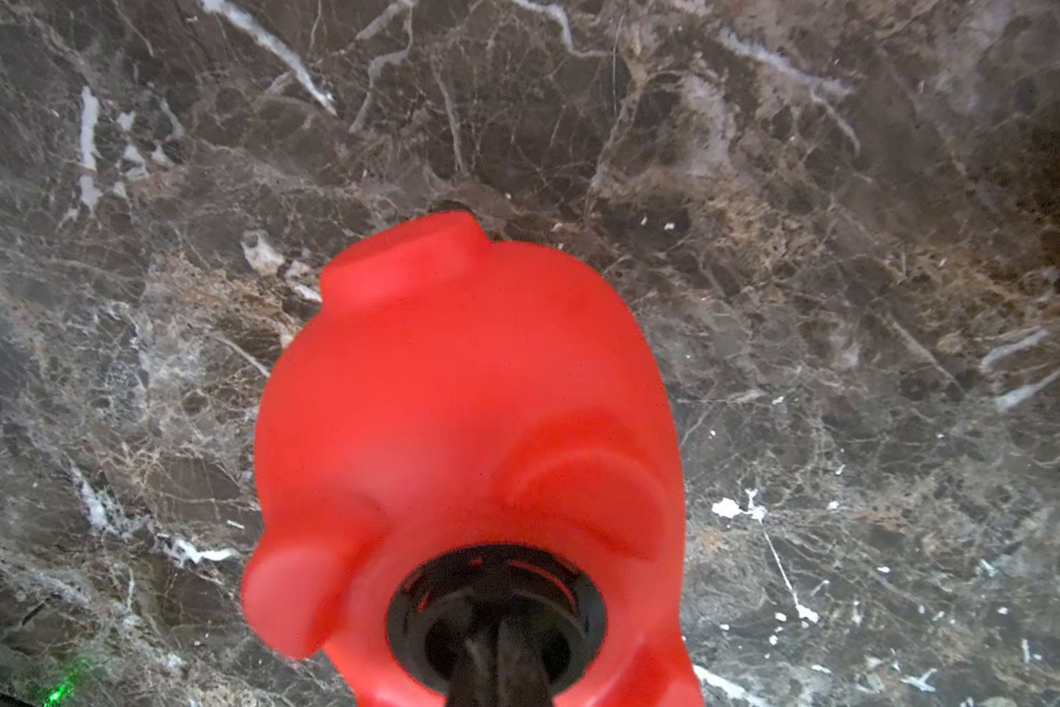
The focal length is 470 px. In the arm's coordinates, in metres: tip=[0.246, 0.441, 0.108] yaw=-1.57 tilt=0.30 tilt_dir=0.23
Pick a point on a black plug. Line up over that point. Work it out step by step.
Black plug: at (589, 609)
Going straight down, the gripper lands at: (518, 466)
Gap right in the image ≈ 0.017 m
Gap up in the image ≈ 0.010 m, after correcting for the viewing angle (in raw pixels, the point is below the landing spot)
Image right, in the arm's axes = (cos(yaw), sin(yaw)) = (cos(-1.57), sin(-1.57)) = (0.001, -1.000)
Image up, in the arm's axes = (-sin(yaw), cos(yaw)) = (1.000, 0.001)
Move = gap right * image right + gap up * image up = 0.017 * (0.001, -1.000) + 0.010 * (1.000, 0.001) = (0.010, -0.017) m
New position = tip + move = (0.246, 0.441) + (0.010, -0.017) = (0.256, 0.424) m
Distance to move = sqrt(0.010^2 + (-0.017)^2) = 0.01972 m
Lined up before moving (within 0.02 m)? 0.01972 < 0.02, so yes
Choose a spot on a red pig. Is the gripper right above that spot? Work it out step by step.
Red pig: at (468, 421)
Going straight down, the gripper lands at: (518, 466)
Gap right in the image ≈ -0.006 m
Gap up in the image ≈ 0.045 m
Image right, in the arm's axes = (cos(yaw), sin(yaw)) = (cos(-1.57), sin(-1.57)) = (0.001, -1.000)
Image up, in the arm's axes = (-sin(yaw), cos(yaw)) = (1.000, 0.001)
Move = gap right * image right + gap up * image up = -0.006 * (0.001, -1.000) + 0.045 * (1.000, 0.001) = (0.045, 0.006) m
New position = tip + move = (0.246, 0.441) + (0.045, 0.006) = (0.291, 0.447) m
Distance to move = sqrt(0.045^2 + 0.006^2) = 0.045 m
Lined up (within 0.02 m)? 0.045 >= 0.02, so no
